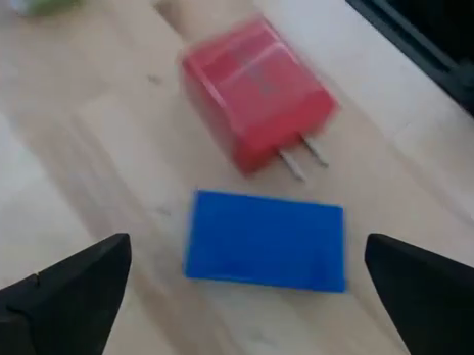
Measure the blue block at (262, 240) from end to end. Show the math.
Actual span ≈ 5.6 cm
Edges: (190, 233), (343, 249)
Span in pixels = √((343 - 190)² + (249 - 233)²) = 154 px
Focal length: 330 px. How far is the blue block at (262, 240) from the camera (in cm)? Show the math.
Depth = focal length × actual span / span in pixels = 330 × 5.6 / 154 = 12.0 cm
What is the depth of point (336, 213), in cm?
12.4
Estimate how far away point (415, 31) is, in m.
0.17
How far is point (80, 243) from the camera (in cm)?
13.1
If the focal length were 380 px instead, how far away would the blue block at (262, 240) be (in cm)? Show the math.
Depth = focal length × actual span / span in pixels = 380 × 5.6 / 154 = 13.8 cm
